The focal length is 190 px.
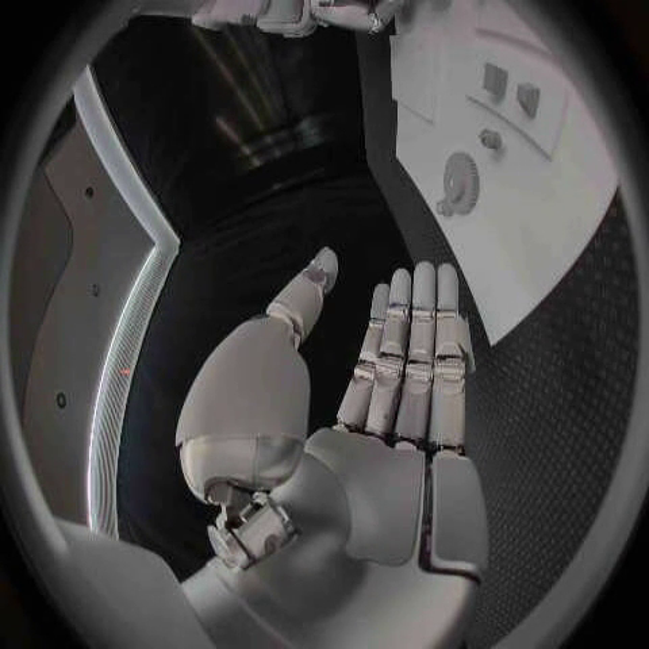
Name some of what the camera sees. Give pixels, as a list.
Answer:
- pale curved strip (130, 352)

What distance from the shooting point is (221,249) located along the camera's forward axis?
3.580ft

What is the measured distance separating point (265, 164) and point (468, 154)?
3.669 ft

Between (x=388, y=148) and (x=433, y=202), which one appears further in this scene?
(x=388, y=148)

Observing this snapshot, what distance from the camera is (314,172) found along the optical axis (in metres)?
1.040

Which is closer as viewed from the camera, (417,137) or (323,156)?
(417,137)

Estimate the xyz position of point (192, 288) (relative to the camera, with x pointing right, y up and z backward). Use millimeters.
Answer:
(-891, 196, -1030)

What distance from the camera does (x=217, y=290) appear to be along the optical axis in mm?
998

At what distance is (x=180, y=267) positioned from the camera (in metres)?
1.109

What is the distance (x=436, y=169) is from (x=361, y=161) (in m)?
1.067

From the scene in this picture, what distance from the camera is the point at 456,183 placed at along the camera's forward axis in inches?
5.94

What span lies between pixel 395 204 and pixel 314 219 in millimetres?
747

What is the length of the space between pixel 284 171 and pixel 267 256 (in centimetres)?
45.4

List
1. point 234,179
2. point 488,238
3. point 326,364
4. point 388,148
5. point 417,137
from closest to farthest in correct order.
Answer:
point 488,238 → point 417,137 → point 388,148 → point 326,364 → point 234,179

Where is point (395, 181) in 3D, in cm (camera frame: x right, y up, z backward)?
(15.8, 26.7, -36.6)

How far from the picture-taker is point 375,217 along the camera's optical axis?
3.326 ft

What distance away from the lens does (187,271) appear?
1085 mm

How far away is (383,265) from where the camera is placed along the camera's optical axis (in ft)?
2.912
